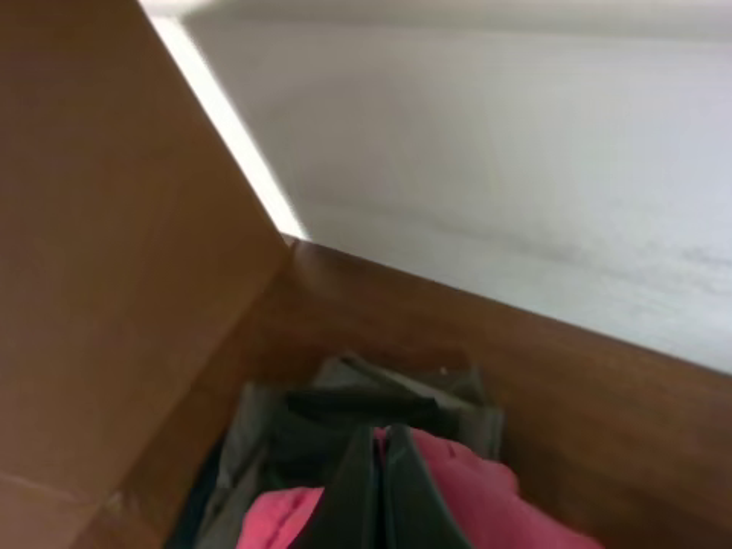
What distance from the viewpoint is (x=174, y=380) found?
0.66 meters

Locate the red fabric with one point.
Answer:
(478, 496)

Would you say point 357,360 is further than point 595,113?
Yes

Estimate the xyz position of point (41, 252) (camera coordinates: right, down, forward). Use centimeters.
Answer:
(-30.6, -2.1, 47.8)

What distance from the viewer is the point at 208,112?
589 mm

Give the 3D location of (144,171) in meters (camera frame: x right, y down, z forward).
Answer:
(-0.238, -0.111, 0.541)

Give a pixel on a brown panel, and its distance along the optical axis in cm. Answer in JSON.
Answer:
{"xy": [51, 229], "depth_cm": 48.0}

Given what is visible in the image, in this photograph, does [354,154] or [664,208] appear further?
[354,154]

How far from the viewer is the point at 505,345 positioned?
589mm

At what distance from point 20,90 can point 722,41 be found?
522 millimetres

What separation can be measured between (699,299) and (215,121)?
55.2cm

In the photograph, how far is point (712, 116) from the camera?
308 millimetres

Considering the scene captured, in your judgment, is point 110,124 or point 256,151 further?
point 256,151

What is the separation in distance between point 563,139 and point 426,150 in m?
0.14

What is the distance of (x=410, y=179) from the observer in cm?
52.6

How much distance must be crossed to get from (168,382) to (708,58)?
0.65m

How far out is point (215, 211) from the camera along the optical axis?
63.6 centimetres

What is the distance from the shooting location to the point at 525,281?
0.56 meters

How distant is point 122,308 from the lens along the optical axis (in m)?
0.57
